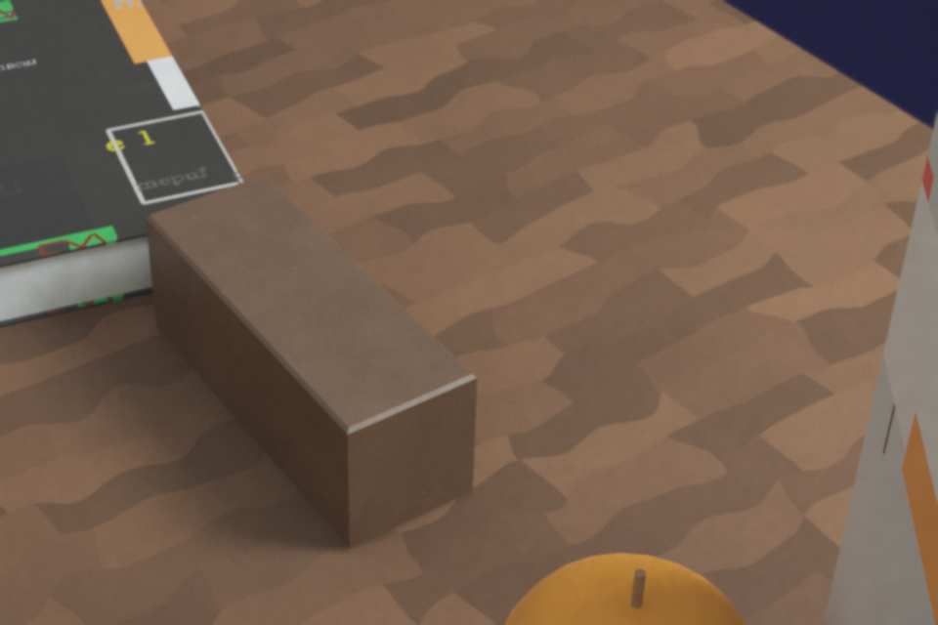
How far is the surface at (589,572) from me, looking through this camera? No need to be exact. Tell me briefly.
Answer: I'd estimate 16 inches.
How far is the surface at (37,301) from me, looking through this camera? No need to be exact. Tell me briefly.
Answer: I'd estimate 22 inches.
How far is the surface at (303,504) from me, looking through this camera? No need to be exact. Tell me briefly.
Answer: I'd estimate 20 inches.
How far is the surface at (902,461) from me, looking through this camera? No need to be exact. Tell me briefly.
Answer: I'd estimate 14 inches.
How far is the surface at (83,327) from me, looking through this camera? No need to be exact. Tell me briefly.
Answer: I'd estimate 22 inches.
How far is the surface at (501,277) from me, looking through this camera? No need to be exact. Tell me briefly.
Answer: I'd estimate 23 inches.
